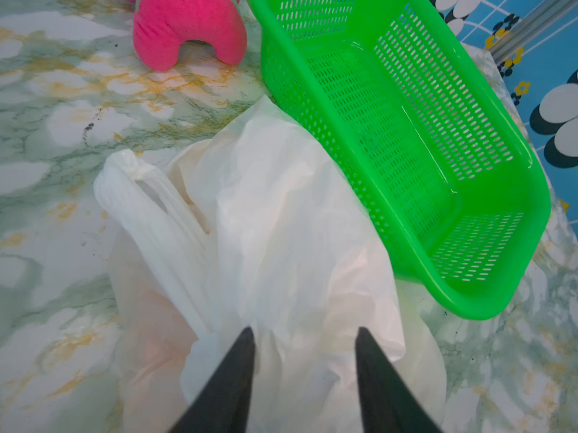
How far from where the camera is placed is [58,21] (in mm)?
230

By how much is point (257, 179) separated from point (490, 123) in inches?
13.45

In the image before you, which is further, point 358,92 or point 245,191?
point 358,92

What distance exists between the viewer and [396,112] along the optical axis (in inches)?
14.10

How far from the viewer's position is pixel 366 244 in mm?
129

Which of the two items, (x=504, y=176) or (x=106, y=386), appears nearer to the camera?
(x=106, y=386)

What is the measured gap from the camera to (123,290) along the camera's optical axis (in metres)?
0.192

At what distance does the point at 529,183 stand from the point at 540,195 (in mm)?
19

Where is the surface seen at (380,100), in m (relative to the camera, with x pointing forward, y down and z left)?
(0.352, -0.165, -0.141)

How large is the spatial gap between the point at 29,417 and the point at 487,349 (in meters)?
0.434

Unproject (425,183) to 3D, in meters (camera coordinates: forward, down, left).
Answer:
(0.341, -0.046, -0.199)

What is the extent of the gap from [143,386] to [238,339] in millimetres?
151

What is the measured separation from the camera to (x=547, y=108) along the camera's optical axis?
508 millimetres

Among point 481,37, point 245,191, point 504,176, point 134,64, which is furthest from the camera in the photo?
point 481,37

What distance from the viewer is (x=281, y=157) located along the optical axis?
135 millimetres

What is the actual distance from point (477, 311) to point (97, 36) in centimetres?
41.3

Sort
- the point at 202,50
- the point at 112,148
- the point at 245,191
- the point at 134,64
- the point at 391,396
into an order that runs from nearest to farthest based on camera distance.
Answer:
1. the point at 391,396
2. the point at 245,191
3. the point at 112,148
4. the point at 134,64
5. the point at 202,50

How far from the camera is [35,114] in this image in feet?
0.677

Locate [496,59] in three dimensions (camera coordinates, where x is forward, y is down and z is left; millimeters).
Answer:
(570, -378, -534)

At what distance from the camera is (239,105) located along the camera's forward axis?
27.2cm

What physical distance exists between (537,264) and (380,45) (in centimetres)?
42.4

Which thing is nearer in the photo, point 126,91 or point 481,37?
point 126,91

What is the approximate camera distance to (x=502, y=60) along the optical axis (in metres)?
0.566
